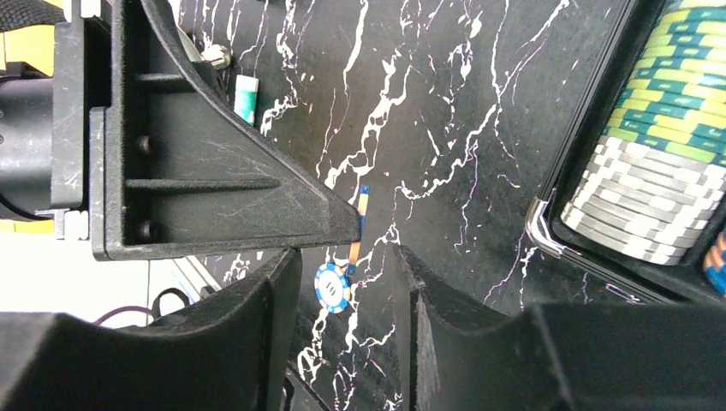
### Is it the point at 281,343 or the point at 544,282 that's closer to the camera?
the point at 281,343

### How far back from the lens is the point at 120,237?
Maybe 0.11 m.

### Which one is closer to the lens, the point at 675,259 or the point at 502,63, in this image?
I'd say the point at 675,259.

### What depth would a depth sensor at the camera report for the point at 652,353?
That's 0.03 m.

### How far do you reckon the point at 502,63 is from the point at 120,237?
I get 0.19 m.

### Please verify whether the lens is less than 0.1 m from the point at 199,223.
No.

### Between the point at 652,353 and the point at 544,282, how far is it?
I get 0.17 m.

